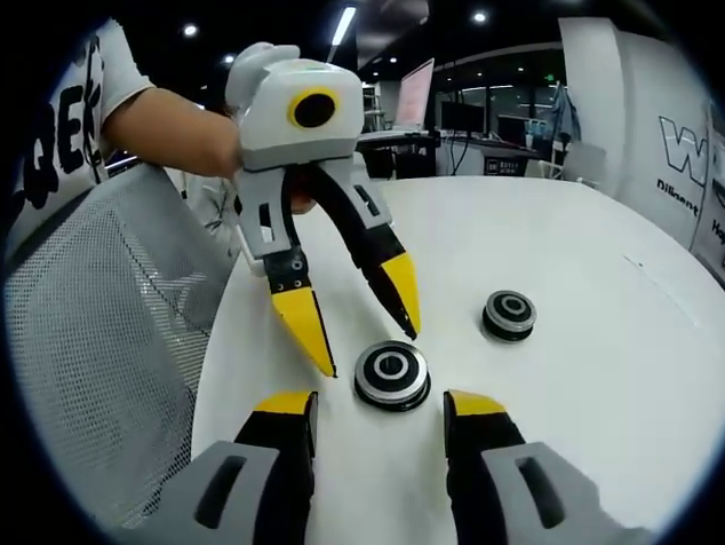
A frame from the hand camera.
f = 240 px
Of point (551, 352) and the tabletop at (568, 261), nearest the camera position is point (551, 352).
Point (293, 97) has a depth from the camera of 0.096 m.
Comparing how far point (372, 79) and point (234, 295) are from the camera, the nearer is point (234, 295).
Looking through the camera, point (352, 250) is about 0.153 m away.
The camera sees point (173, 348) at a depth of 0.170 m.
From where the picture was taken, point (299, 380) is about 0.143 m away.
